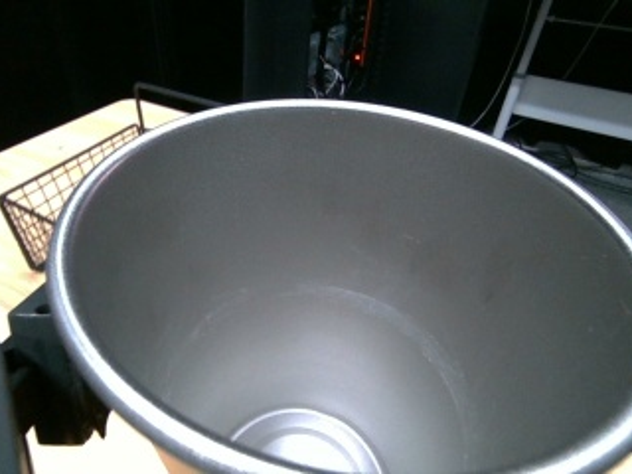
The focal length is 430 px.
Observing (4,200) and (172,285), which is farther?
(4,200)

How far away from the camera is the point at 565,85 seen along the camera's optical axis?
60.37 inches

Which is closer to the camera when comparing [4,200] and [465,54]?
[4,200]

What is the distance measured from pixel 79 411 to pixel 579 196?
0.095 meters

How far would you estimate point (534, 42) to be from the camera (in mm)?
1497

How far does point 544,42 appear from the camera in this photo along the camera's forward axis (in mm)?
1671

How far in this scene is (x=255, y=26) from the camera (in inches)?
49.17

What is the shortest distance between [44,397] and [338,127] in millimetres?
80

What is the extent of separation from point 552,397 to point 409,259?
47 millimetres

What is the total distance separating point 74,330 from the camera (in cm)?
5.1

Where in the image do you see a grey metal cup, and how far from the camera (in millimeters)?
[364,326], 133 millimeters

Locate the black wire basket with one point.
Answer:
(56, 188)

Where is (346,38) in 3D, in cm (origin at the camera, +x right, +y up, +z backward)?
(12.7, 84.5, -183.2)

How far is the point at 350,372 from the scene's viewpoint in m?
0.142

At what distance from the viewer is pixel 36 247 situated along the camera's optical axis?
363 mm

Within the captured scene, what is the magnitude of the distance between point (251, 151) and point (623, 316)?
0.251ft

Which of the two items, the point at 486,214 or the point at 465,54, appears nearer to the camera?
the point at 486,214

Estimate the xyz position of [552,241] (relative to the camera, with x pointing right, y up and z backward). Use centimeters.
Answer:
(4.5, -0.1, -8.6)

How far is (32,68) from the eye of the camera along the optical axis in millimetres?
991
